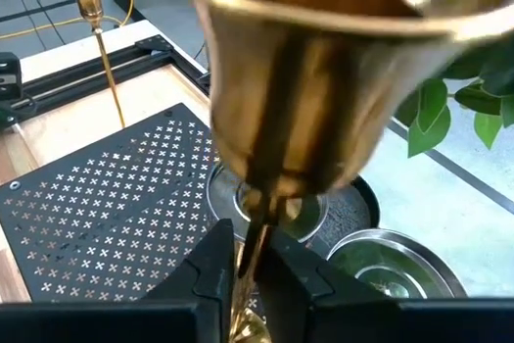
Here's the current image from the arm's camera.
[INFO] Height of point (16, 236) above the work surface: 14 centimeters
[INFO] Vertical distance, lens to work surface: 40 centimeters
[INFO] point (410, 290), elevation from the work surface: 23 centimeters
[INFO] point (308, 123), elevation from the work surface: 35 centimeters
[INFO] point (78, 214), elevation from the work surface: 14 centimeters
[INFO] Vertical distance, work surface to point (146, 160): 14 centimeters
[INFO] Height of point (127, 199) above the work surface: 14 centimeters
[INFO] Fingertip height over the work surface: 30 centimeters
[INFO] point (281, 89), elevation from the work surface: 36 centimeters
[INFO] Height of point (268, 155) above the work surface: 34 centimeters
